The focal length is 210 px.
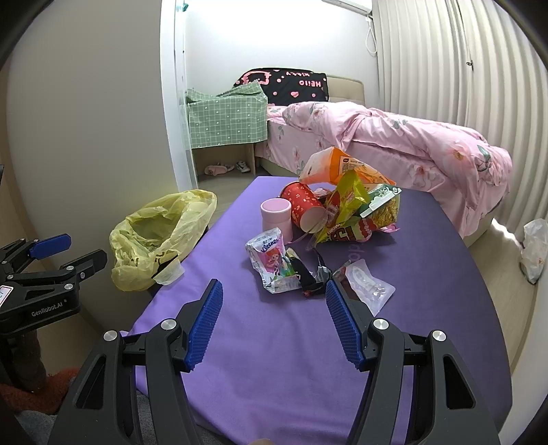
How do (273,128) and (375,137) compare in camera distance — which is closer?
(375,137)

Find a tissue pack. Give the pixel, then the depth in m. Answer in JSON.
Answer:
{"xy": [272, 259], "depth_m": 0.300}

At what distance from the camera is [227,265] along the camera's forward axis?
32.3 centimetres

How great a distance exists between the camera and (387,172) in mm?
668

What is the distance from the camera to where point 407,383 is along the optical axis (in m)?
0.15

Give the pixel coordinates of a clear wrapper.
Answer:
(368, 280)

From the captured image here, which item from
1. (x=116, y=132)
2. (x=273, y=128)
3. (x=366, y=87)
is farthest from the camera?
(x=366, y=87)

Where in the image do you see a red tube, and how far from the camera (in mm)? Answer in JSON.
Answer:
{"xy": [303, 205], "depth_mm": 333}

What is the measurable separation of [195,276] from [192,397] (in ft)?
0.60

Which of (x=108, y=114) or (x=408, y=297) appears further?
(x=108, y=114)

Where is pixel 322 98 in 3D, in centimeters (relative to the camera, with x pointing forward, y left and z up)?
(198.6, -54.0, 146.1)

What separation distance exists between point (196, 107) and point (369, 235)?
69.99 inches

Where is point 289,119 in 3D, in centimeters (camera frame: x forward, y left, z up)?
(120.0, -9.7, 69.6)

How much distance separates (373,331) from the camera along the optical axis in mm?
70

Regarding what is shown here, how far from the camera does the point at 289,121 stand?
4.034ft

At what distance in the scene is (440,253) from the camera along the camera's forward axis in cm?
30.4

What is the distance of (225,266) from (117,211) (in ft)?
1.17

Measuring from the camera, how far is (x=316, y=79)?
1905mm

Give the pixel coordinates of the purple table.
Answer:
(458, 311)

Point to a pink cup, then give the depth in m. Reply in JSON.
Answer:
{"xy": [276, 215], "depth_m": 0.325}

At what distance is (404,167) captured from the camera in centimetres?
58.8

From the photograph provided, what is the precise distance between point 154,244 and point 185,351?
478 millimetres
